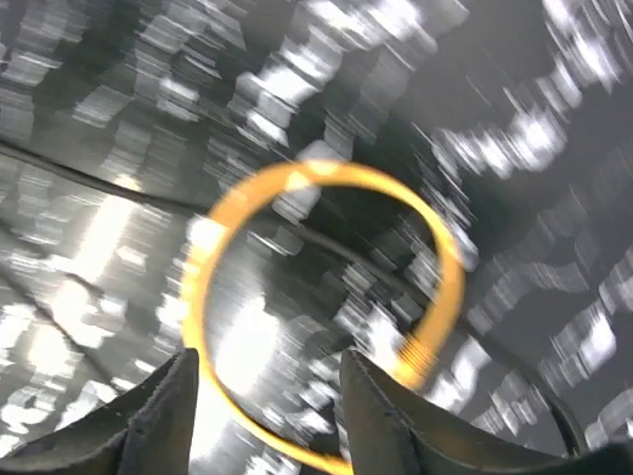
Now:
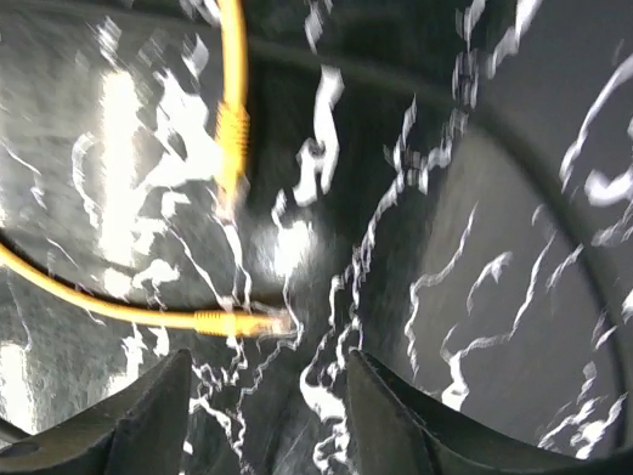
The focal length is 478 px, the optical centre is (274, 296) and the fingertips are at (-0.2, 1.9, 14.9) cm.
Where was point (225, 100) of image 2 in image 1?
[421, 340]
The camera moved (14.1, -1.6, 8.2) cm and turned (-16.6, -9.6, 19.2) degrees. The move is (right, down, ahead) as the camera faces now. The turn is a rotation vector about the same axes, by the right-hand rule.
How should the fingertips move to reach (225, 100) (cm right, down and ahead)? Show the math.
Match in image 1: (421, 340)
Lens distortion: small
Corrected for the turn = (421, 340) rotated by (16.6, 9.6, -19.2) degrees = (502, 129)
Parallax in x = 502 − 225 = 277 px
Pixels from centre = 502 − 274 = 228 px
Depth = (focal length × move right − pixels from centre × move ahead) / parallax = (478 × 14.1 − 228 × 8.2) / 277 = (6739.8 − 1869.6) / 277 = 4870.2 / 277 = 17.6 cm
Right of the camera = (x − centre x) × depth / focal length = (225 − 274) × 17.6 / 478 = -1.8 cm
Down from the camera = (y − centre y) × depth / focal length = (100 − 296) × 17.6 / 478 = -7.2 cm
Offset = (right, down, depth) − fingertips = (-1.8, -7.2, 17.6) − (-0.2, 1.9, 14.9) = (-1.6, -9.1, 2.7) cm
If I closed now, would that point be between the fingertips? no
